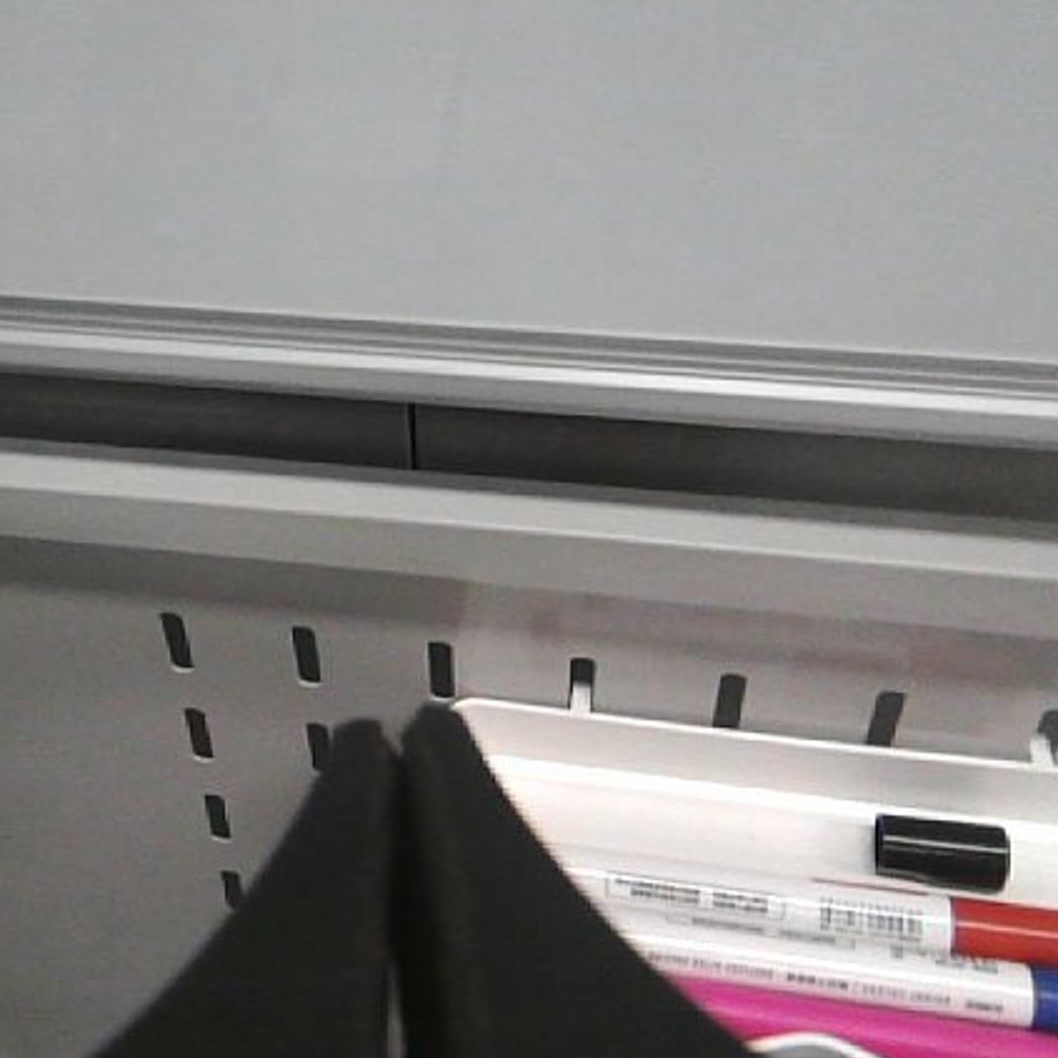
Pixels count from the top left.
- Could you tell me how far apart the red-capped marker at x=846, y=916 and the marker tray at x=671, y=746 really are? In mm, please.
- Approx. 61 millimeters.
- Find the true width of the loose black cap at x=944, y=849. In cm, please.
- Approx. 1.7 centimeters.
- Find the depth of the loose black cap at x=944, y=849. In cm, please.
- Approx. 32.4 centimeters.
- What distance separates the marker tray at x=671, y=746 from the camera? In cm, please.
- Approx. 34.7 centimeters.
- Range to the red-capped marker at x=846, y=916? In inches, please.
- Approx. 12.4 inches.
